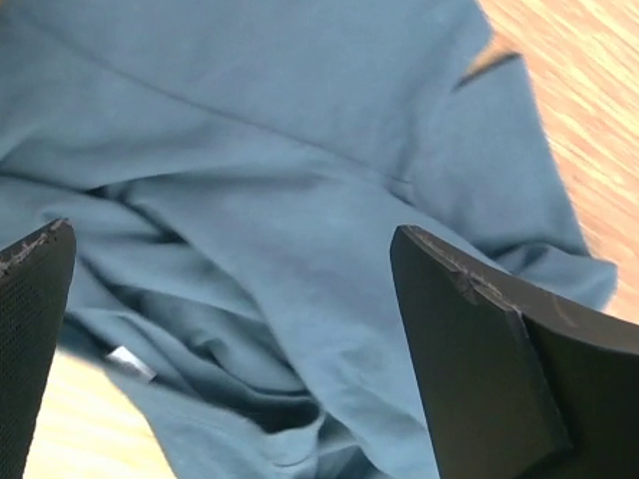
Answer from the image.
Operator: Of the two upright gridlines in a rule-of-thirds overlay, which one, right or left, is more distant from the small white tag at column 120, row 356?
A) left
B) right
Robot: B
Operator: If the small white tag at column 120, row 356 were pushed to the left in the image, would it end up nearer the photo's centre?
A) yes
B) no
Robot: B
